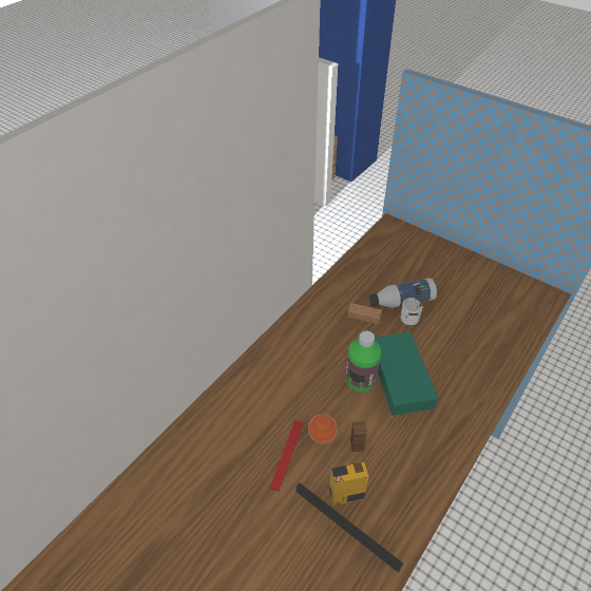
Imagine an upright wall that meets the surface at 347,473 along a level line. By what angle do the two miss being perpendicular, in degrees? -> approximately 0°
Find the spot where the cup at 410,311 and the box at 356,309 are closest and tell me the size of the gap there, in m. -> approximately 0.045 m
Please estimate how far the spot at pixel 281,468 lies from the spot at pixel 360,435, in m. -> approximately 0.164 m
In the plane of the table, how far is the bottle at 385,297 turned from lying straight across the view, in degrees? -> approximately 14°
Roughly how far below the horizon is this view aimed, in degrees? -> approximately 47°
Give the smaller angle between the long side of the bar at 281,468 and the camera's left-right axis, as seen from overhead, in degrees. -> approximately 72°
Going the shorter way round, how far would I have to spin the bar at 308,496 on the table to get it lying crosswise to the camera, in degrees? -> approximately 39°
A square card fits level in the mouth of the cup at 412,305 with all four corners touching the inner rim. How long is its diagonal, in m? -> approximately 0.042 m
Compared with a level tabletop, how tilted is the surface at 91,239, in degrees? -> approximately 90°
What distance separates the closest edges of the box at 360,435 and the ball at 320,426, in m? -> approximately 0.027 m
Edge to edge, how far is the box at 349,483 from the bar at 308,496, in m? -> approximately 0.012 m
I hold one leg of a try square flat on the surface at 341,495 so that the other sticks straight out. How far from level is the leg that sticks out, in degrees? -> approximately 0°
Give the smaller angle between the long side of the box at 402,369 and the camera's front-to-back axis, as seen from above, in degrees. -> approximately 10°
